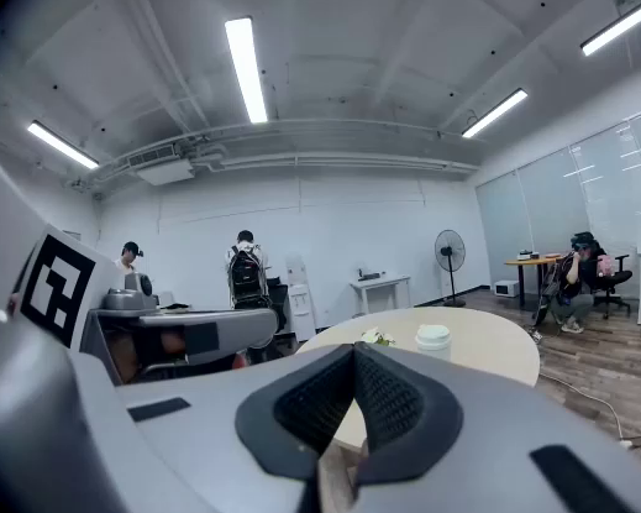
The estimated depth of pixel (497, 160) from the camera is 93.8 inches.
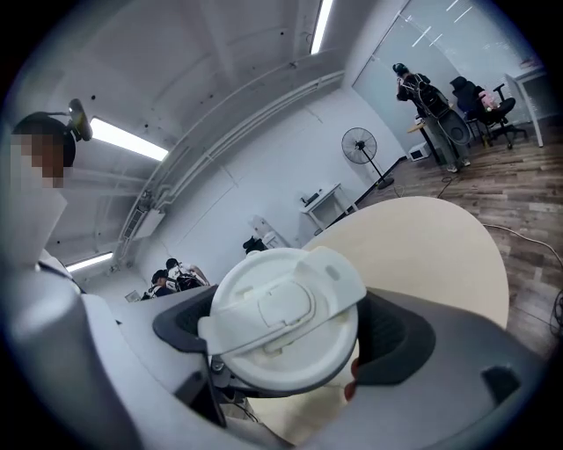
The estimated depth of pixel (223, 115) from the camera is 79.4 inches.
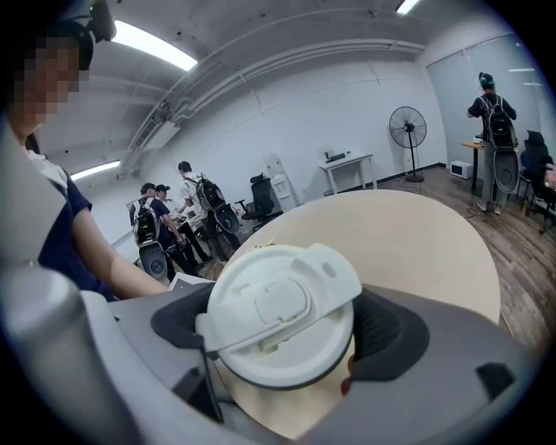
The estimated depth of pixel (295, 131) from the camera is 82.7 inches.
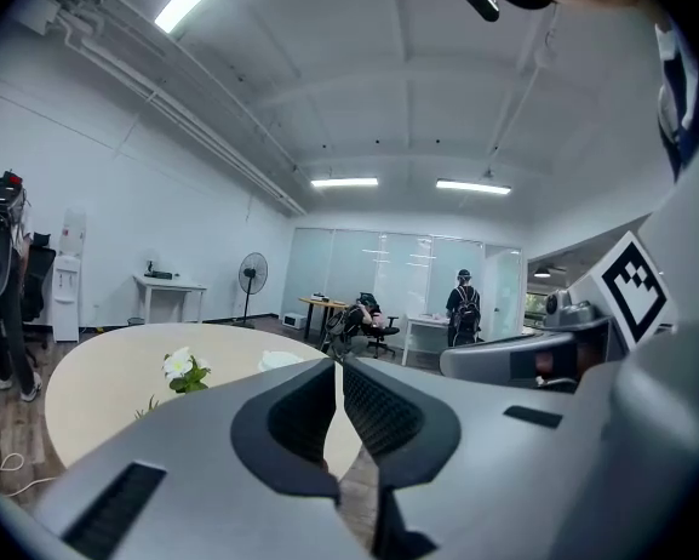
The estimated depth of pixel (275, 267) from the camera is 153.8 inches.
